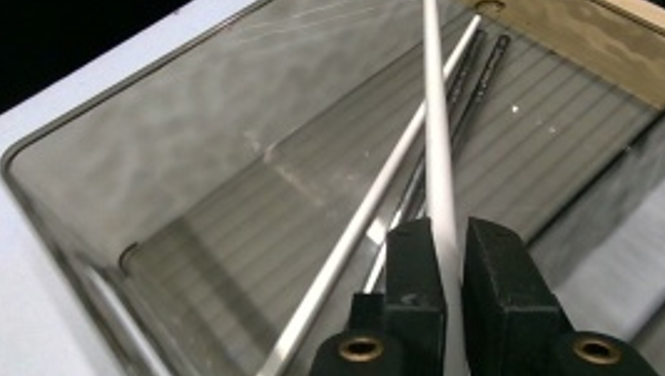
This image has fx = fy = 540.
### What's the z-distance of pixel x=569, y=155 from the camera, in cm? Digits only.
24.8

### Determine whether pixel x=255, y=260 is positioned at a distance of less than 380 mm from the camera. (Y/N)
Y

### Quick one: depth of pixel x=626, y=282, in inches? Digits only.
8.2

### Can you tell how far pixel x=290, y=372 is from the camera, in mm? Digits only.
215

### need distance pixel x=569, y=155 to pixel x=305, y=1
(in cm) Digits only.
14.1

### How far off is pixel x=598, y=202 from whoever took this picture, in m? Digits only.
0.171

